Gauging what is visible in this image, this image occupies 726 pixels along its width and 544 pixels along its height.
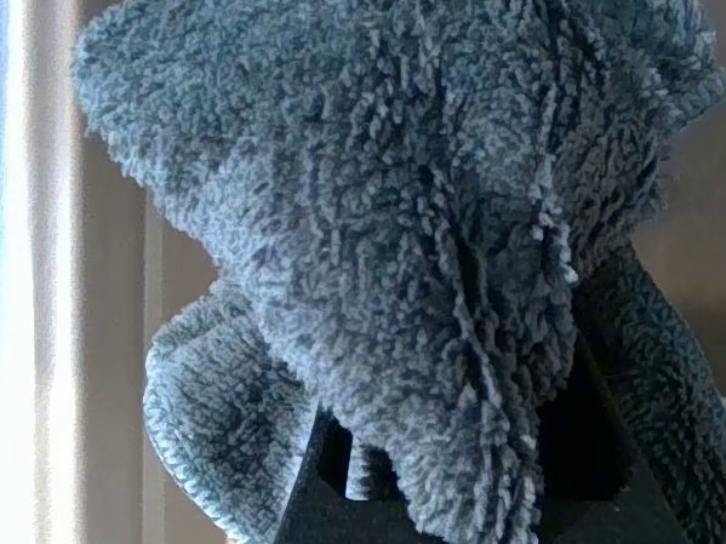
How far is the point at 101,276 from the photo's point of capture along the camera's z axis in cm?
24.8

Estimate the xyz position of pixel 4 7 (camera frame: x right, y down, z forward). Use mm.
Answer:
(-105, -77, 236)

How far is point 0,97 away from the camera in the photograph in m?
0.236

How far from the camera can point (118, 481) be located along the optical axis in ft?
0.831

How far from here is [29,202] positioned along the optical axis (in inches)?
9.35

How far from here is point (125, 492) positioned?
254 millimetres

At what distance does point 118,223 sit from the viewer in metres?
0.251

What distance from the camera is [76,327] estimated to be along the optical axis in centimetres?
24.5

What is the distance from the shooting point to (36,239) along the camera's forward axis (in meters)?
0.239

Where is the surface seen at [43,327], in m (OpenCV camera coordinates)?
(-0.097, 0.017, 0.241)

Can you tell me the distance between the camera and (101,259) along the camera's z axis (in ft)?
0.815

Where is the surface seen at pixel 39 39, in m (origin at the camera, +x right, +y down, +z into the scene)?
(-0.095, -0.068, 0.237)
